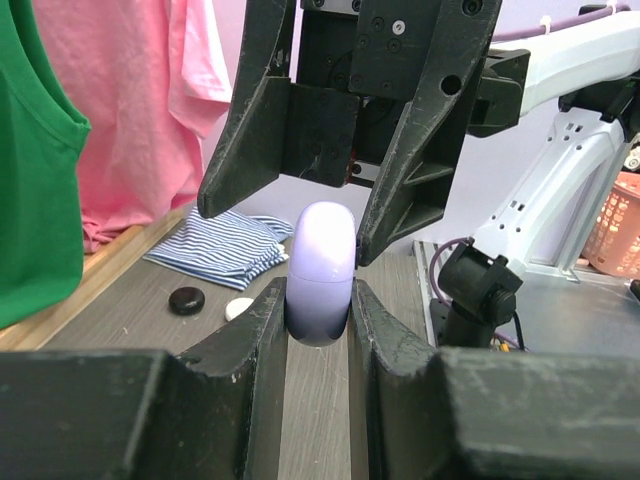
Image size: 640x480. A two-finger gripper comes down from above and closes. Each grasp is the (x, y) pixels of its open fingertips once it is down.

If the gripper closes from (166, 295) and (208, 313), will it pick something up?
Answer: Yes

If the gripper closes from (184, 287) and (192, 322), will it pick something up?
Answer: Yes

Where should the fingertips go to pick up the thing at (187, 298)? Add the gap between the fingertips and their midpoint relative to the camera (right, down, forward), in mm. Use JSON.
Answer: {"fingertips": [[160, 306], [211, 301]], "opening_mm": 69, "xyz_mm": [-189, 88, 554]}

